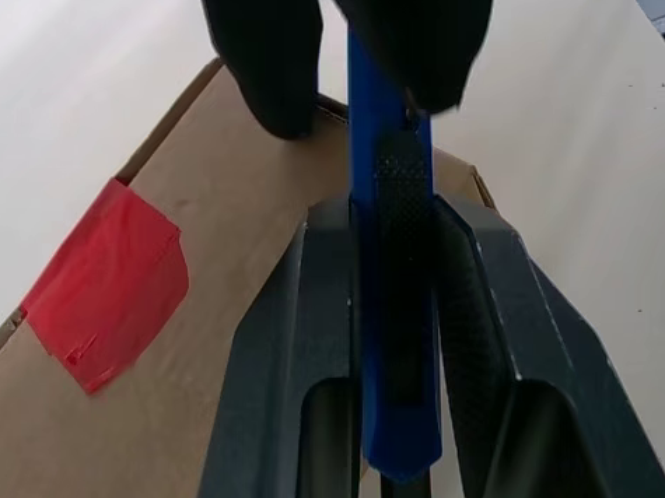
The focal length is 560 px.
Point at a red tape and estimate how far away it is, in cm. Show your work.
Pixel: (112, 284)
Endpoints: (58, 358), (163, 217)
Apparent size = √((163 − 58)² + (358 − 217)²) = 176 px
Real size ≈ 4.0 cm
Distance = focal length × real size / apparent size = 560 × 4.0 / 176 = 12.7 cm
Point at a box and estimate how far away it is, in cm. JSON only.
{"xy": [16, 438], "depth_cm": 12.3}
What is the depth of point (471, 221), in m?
0.08
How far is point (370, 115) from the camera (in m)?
0.10
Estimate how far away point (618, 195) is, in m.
0.19
